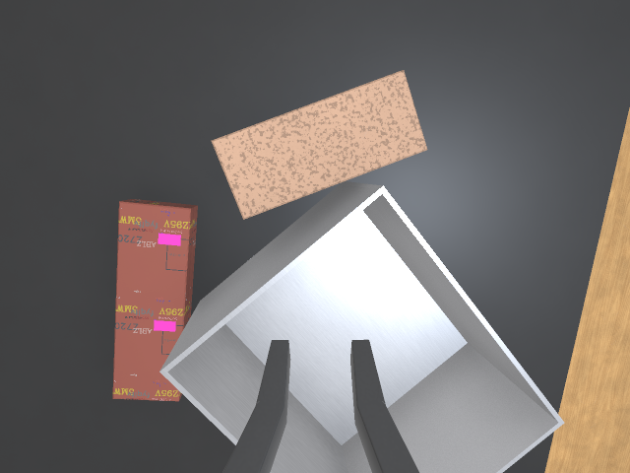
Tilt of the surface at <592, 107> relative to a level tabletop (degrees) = 0°
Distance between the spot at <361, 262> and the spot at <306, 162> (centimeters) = 10.5 cm
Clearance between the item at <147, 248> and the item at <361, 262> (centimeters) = 0.5 cm
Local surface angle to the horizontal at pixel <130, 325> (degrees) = 0°
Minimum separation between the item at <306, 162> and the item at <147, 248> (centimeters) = 3.2 cm
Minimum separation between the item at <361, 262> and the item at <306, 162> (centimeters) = 0.6 cm
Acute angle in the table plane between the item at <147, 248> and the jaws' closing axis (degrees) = 83°
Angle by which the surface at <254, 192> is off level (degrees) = 0°
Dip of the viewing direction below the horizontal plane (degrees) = 79°
